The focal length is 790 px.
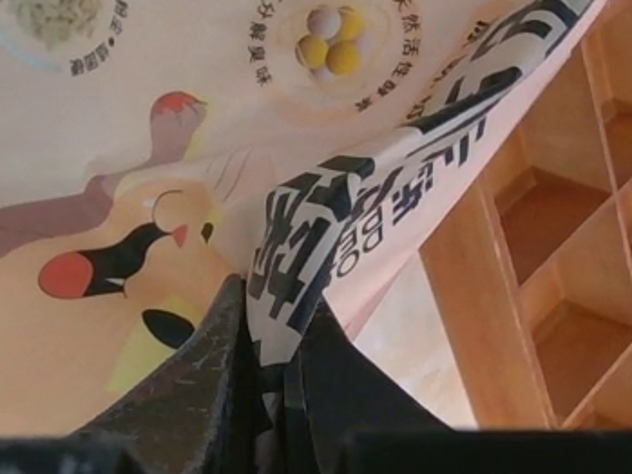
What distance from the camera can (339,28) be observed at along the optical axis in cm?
16.4

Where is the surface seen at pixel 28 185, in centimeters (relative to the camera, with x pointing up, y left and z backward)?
(1.2, 6.8, -18.4)

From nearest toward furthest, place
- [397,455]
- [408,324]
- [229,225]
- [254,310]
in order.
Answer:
[397,455]
[254,310]
[229,225]
[408,324]

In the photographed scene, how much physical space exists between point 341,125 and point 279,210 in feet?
0.157

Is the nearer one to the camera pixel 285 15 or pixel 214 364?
pixel 214 364

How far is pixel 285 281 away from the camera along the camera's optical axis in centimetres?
11.1

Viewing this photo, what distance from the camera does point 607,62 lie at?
43.5 centimetres

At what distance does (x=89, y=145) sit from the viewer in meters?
0.182

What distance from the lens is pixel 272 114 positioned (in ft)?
0.545

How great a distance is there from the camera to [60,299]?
6.43 inches

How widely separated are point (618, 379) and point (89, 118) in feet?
1.202

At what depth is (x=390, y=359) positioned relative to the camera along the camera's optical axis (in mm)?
368

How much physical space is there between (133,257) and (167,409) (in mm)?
85

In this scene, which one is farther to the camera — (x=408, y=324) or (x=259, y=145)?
(x=408, y=324)

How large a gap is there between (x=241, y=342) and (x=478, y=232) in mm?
234

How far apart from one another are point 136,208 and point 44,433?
0.162ft

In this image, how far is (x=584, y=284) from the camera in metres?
0.430

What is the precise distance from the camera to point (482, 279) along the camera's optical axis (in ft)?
1.135

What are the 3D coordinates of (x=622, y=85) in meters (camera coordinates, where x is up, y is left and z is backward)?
(0.085, -0.172, -0.439)

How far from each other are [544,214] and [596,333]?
85 millimetres

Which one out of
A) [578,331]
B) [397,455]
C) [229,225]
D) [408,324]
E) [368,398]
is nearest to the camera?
[397,455]

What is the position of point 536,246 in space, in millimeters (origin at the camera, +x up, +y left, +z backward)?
(-4, -101, -362)

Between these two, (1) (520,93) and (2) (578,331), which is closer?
(1) (520,93)
